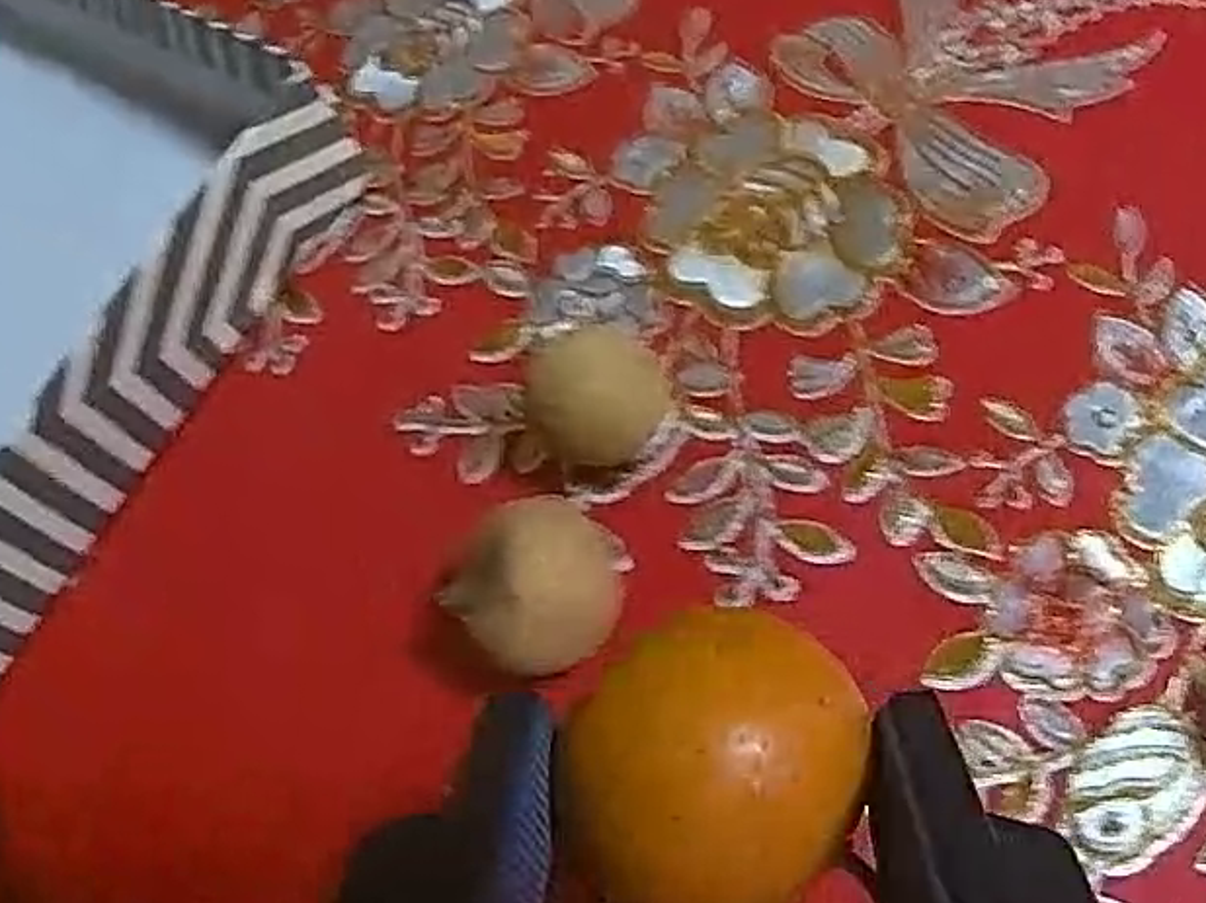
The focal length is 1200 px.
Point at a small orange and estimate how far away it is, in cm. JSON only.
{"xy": [715, 759], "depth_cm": 10.6}
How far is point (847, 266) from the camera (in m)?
0.22
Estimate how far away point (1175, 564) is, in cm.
18.1
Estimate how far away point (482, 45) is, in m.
0.27
